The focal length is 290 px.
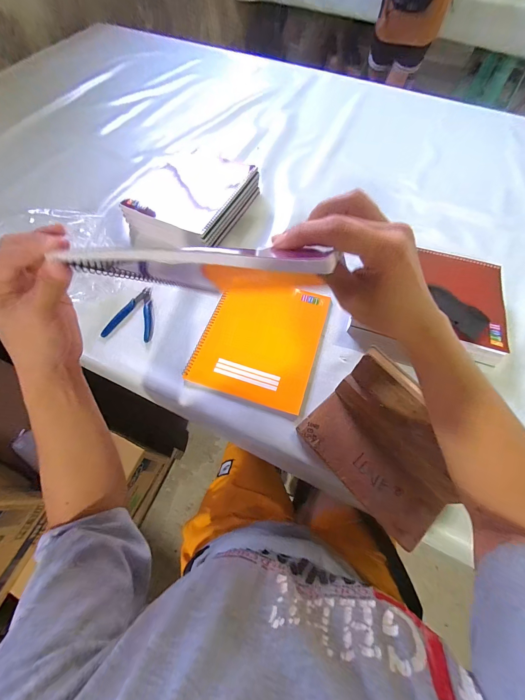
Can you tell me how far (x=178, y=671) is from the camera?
6.96 inches

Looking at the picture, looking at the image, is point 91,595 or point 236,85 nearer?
point 91,595

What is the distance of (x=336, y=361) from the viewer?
50.2cm

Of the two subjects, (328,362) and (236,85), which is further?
(236,85)

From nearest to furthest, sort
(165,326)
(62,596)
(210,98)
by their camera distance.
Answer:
(62,596) → (165,326) → (210,98)

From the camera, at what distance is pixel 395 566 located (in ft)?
1.614

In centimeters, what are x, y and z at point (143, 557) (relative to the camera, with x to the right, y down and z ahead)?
(-12.2, 21.2, 29.2)

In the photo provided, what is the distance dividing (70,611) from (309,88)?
4.188 feet

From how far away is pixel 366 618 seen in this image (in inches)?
8.78

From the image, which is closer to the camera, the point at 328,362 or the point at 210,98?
the point at 328,362

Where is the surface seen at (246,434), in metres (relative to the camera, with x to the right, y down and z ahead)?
(-0.026, 0.137, 0.460)

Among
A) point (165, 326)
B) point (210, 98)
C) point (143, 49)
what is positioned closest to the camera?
point (165, 326)

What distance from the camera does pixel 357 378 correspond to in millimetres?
407

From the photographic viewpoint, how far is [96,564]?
0.245 m

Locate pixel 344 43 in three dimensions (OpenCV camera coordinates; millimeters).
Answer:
(517, -1921, 1792)

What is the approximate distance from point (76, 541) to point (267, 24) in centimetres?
276.0

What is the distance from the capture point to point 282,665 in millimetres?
185

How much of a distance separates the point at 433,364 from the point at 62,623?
327mm

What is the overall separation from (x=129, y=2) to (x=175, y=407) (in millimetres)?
1865

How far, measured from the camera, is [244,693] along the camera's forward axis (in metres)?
0.169

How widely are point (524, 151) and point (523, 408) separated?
2.460 feet

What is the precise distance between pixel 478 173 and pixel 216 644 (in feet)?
3.434

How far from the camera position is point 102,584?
23.3 centimetres
